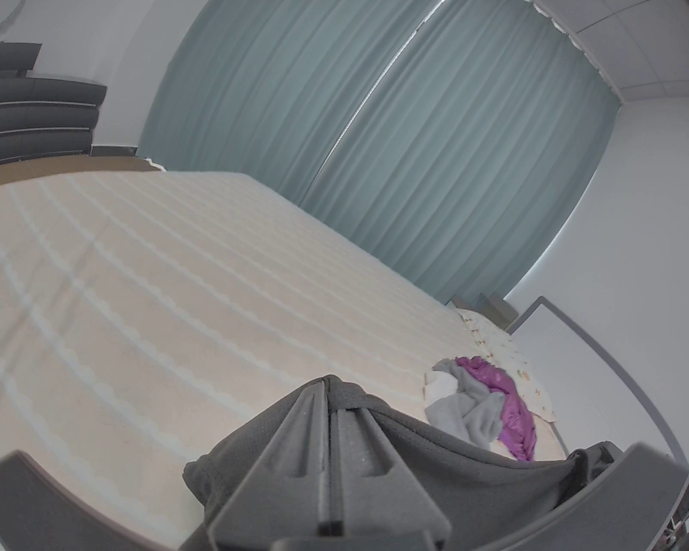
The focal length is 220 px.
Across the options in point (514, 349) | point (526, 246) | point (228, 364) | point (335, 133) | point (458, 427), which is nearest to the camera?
point (228, 364)

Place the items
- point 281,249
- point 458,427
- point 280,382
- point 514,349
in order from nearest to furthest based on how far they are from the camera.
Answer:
point 280,382
point 458,427
point 281,249
point 514,349

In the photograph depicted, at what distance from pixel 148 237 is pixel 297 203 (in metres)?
1.208

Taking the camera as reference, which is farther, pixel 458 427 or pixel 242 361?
pixel 458 427

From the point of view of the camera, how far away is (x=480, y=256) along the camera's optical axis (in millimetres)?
1497

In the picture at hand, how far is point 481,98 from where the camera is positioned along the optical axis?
1.084m

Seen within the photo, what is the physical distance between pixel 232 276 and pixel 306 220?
27.29 inches

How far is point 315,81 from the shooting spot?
1141 mm

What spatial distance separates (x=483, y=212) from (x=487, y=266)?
40.4 cm

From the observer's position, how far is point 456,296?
5.359 feet

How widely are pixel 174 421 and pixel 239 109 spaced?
1.762m

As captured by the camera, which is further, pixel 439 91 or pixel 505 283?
pixel 505 283

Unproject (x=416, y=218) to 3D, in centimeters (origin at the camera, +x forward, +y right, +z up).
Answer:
(143.8, 48.3, 37.5)

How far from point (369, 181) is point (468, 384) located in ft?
4.124

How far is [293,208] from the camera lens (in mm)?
1104

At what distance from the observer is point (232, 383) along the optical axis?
246 mm

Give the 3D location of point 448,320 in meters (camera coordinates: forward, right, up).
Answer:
(1.082, 0.532, -0.228)

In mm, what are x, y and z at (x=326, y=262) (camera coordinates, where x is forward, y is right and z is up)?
(762, -60, 44)

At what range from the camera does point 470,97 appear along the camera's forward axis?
1.094m

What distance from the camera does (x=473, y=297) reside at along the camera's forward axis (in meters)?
1.627

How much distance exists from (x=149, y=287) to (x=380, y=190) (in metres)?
1.366

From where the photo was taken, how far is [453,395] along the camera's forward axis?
433 mm

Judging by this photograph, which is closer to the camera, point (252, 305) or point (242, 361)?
point (242, 361)
